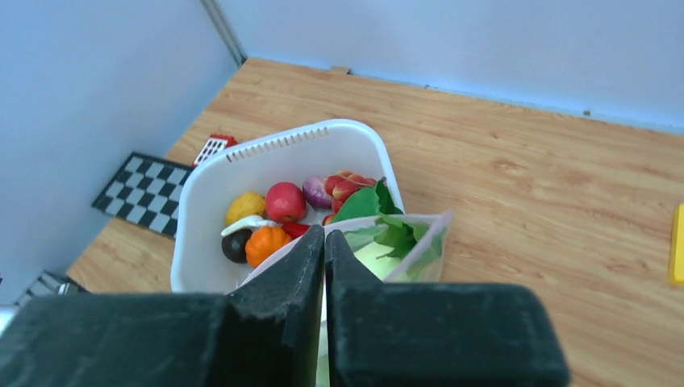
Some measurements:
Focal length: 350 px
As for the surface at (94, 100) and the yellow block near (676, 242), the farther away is the surface at (94, 100).
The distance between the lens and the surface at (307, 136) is 23.1 inches.
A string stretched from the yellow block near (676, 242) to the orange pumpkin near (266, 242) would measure 23.9 inches.
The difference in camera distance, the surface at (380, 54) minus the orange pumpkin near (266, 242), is 8.6 inches.
